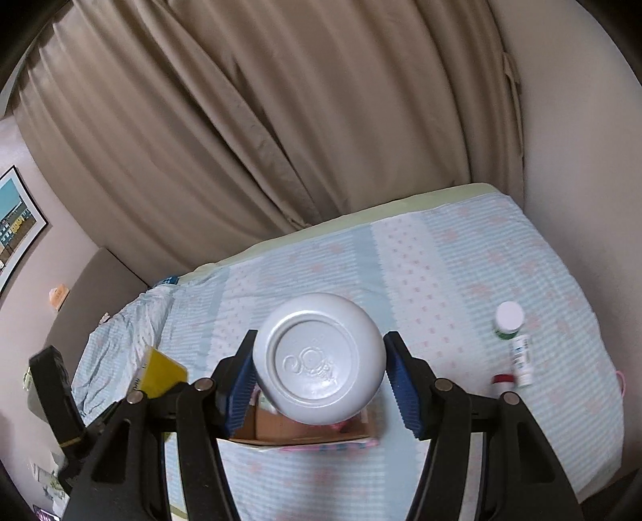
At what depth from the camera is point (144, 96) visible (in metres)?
0.483

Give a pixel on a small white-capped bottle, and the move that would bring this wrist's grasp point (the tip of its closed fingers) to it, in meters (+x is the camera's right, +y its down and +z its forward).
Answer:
(508, 321), offset (0.379, 0.064, 0.259)

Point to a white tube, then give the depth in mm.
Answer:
(522,361), 352 mm

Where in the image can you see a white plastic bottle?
[319,361]

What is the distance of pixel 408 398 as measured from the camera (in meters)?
0.078

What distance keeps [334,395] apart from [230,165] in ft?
2.817

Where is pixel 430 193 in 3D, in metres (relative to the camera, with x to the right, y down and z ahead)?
(0.389, -0.279, 0.791)

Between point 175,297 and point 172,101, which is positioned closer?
point 172,101

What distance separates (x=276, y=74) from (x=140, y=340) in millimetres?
1163

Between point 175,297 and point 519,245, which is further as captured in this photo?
point 175,297

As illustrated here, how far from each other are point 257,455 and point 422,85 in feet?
3.768

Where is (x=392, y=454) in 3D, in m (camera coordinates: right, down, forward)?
(0.137, 0.353, 0.367)

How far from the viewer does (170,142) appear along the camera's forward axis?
652 mm

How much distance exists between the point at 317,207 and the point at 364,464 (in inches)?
35.36

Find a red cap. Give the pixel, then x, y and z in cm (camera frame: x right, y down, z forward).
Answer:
(504, 380), at (34.0, 20.2, 33.3)

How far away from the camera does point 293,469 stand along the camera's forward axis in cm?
40.6

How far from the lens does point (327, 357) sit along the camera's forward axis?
96 mm

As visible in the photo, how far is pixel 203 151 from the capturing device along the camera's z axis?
2.390 feet

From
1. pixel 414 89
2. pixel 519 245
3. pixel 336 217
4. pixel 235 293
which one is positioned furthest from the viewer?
pixel 336 217

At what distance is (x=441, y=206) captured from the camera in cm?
72.9

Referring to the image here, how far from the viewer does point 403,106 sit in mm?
626
